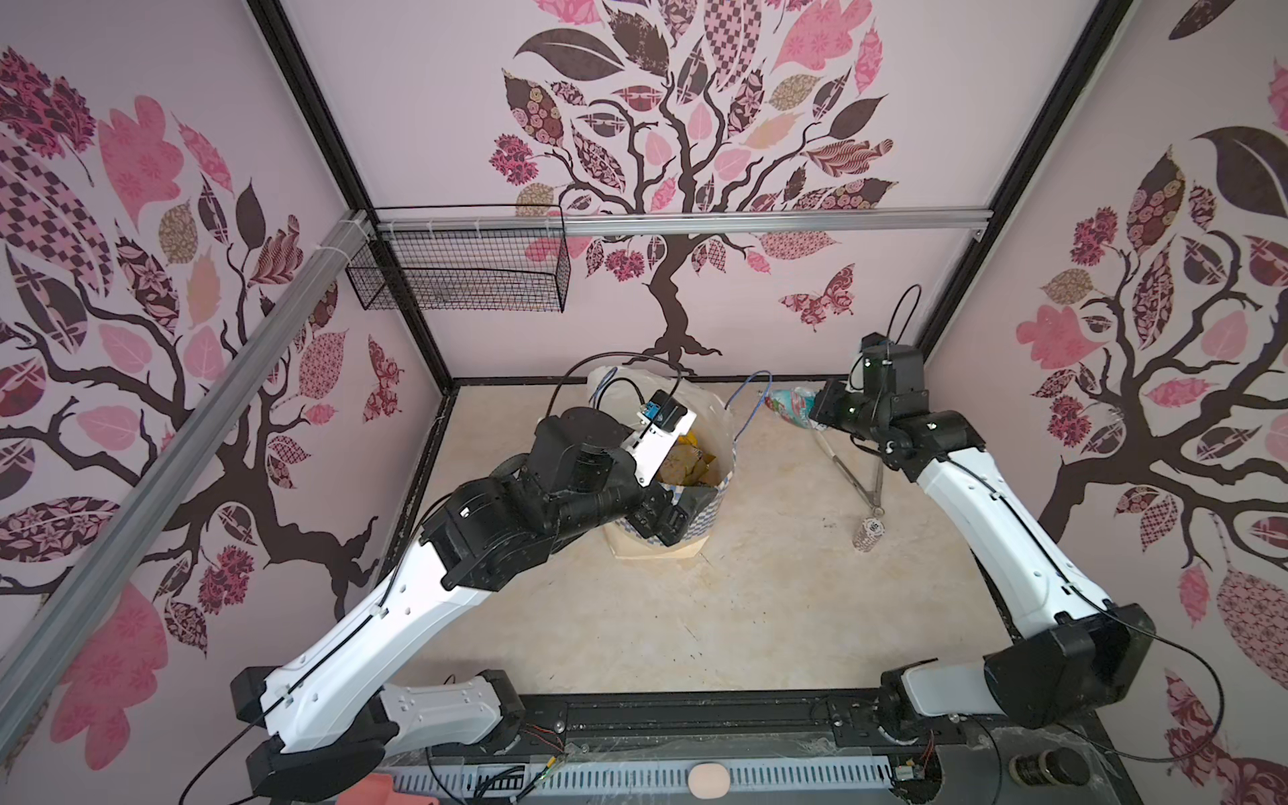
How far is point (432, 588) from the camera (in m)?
0.376
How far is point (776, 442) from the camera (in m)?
1.105
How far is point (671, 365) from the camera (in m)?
1.255
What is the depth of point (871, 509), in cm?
99.1
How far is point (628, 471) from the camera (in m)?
0.498
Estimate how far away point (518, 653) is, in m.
0.848
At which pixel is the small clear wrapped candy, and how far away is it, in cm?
(872, 528), 90.2 cm
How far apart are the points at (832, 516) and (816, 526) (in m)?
0.042
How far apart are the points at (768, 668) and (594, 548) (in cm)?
37.9
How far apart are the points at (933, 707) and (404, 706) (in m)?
0.625
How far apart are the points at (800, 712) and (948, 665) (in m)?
0.284
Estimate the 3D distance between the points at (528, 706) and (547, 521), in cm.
52.5
